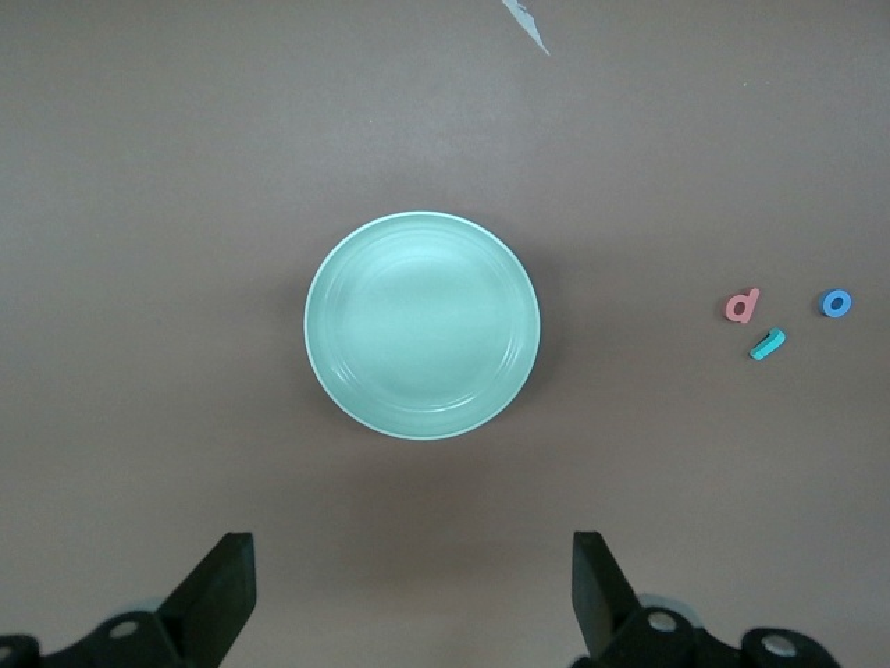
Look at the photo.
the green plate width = 19.6cm
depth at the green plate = 47.1cm
